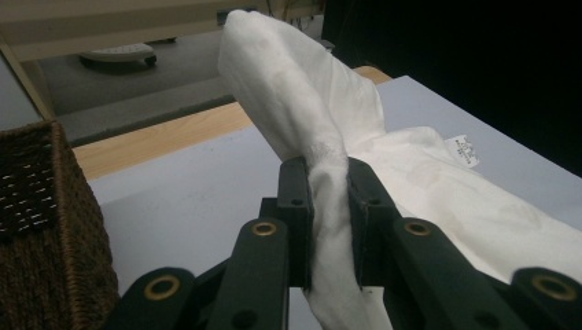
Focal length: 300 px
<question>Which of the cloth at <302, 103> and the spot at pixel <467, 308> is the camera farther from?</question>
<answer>The cloth at <302, 103>.</answer>
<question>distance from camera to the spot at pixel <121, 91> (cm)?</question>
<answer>Approx. 154.8 cm.</answer>
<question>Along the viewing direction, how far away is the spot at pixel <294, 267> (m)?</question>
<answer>Approx. 0.081 m.</answer>
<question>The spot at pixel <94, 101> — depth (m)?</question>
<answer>Approx. 1.466 m.</answer>
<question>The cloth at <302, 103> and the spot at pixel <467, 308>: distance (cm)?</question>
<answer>Approx. 7.0 cm.</answer>
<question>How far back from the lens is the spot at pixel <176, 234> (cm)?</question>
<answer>Approx. 32.4 cm.</answer>
